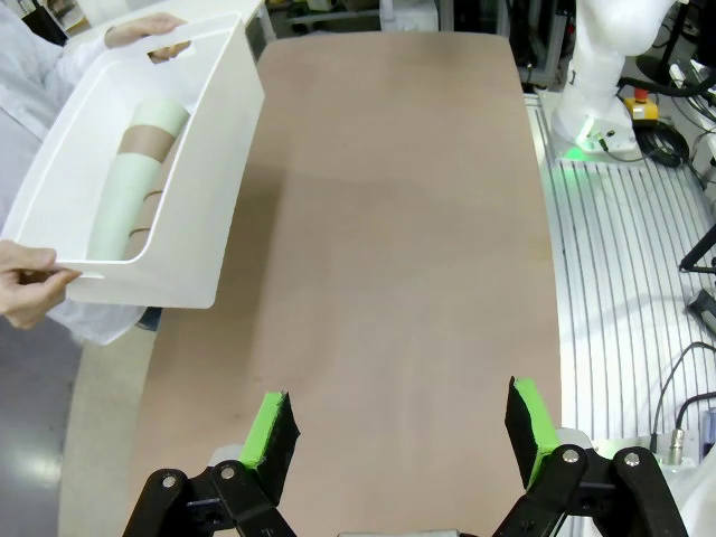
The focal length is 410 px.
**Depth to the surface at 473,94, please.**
73.8cm

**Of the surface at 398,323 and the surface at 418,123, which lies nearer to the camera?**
the surface at 398,323

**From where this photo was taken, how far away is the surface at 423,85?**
76.5cm

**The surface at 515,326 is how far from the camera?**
52.6cm

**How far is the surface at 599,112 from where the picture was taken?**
73.1cm

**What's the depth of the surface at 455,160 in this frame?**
66.5cm

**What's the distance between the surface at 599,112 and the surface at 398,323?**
65.9cm

